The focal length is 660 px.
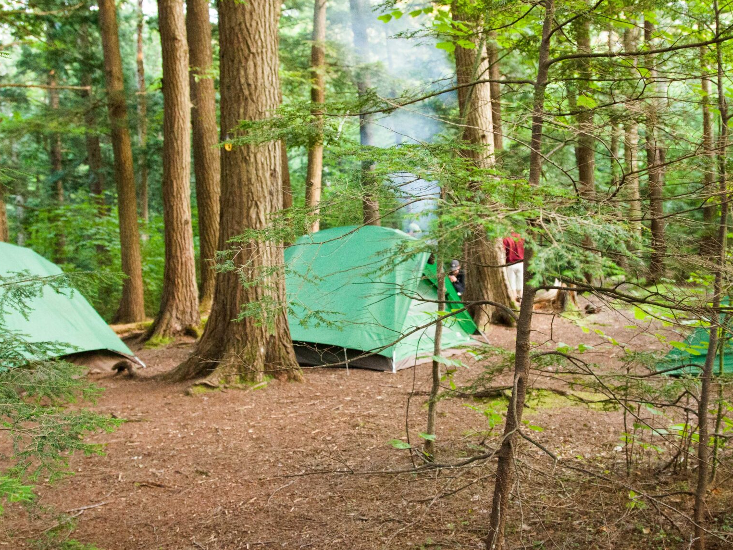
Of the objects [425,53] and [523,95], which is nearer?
[523,95]

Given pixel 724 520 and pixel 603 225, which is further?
pixel 724 520

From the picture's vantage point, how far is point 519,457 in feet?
8.17

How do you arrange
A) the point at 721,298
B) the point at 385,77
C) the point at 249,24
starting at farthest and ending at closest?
1. the point at 385,77
2. the point at 249,24
3. the point at 721,298

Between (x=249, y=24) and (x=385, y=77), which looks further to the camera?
(x=385, y=77)

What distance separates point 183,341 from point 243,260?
323 cm

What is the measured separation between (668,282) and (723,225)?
1.61 feet

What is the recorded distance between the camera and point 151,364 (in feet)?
25.5

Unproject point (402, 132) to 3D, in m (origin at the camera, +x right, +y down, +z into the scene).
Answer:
(0.12, -0.48, 2.24)

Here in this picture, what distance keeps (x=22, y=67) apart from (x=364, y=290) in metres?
15.1

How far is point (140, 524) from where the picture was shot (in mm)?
3853

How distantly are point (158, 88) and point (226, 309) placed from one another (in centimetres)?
991

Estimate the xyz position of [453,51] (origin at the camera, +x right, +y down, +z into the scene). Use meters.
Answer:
(0.69, -1.75, 5.13)

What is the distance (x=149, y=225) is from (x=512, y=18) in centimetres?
1271

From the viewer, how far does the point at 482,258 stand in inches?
285

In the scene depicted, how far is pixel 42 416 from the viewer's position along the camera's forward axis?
2.67 m

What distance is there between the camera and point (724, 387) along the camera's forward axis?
3.08 meters

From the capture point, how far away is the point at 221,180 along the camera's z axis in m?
6.34

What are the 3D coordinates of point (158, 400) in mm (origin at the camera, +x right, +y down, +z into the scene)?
(-1888, 1151, 6131)

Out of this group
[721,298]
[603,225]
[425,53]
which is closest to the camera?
[603,225]

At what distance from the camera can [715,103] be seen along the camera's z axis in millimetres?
2788

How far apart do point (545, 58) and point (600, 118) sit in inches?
14.8

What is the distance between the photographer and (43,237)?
14414mm
